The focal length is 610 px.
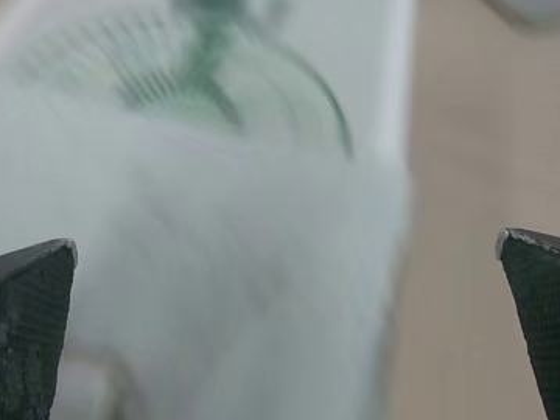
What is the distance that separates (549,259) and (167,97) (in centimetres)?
12.5

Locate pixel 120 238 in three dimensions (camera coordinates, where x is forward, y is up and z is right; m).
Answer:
(0.135, -0.007, -0.036)

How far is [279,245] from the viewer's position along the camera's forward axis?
141 mm

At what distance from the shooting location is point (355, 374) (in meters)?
0.130

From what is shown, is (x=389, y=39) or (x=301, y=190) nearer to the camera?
(x=301, y=190)

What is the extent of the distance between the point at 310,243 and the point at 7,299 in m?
0.082

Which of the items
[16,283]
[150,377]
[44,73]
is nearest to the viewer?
[16,283]

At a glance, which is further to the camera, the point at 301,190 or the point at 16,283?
the point at 301,190

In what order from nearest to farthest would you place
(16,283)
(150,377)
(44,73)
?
(16,283) < (150,377) < (44,73)

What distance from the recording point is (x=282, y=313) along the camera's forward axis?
13.3 cm

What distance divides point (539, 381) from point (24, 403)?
0.243 feet

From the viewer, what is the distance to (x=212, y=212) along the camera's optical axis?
0.142m

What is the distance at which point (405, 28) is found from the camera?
0.228 meters

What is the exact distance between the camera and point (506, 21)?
1.295 ft

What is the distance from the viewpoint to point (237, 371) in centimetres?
12.5

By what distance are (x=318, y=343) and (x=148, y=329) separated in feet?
0.119

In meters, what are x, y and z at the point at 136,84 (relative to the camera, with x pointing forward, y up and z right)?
(0.181, 0.038, -0.044)

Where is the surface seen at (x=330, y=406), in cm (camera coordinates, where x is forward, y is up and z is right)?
(12.6, -4.0, 1.0)

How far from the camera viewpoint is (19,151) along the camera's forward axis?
0.143 m

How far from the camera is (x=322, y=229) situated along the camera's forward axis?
0.145 m

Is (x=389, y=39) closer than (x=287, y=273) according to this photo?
No
